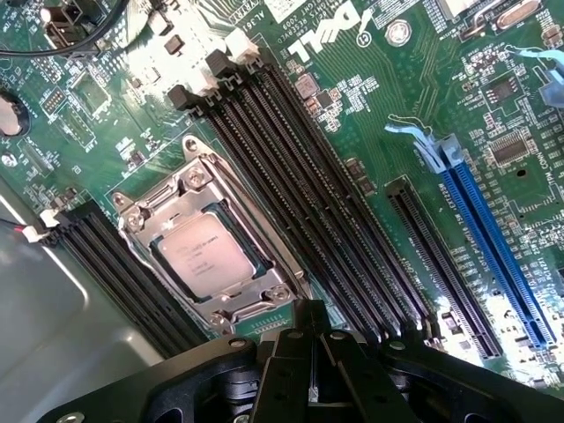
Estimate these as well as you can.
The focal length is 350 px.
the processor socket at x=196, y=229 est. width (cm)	8.2
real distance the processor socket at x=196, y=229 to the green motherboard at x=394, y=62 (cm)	11.0
